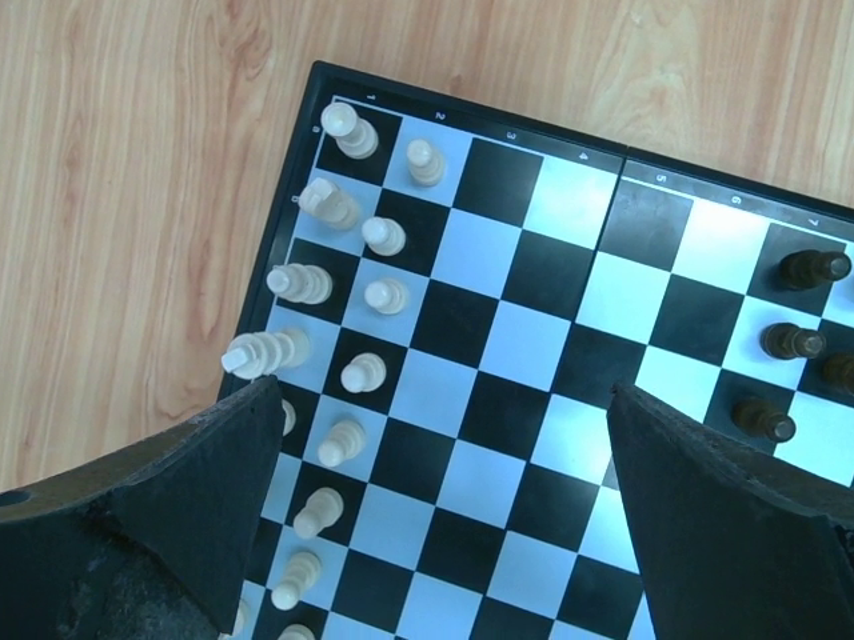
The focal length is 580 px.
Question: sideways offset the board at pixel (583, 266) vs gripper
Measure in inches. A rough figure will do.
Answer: right: 2 inches

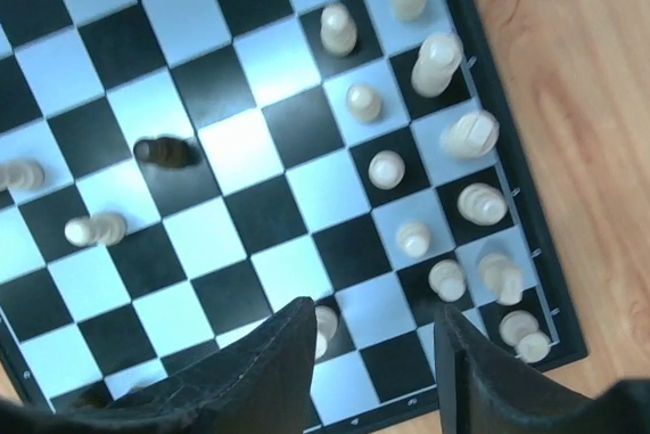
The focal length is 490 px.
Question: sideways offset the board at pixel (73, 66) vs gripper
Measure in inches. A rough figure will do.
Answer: left: 6 inches

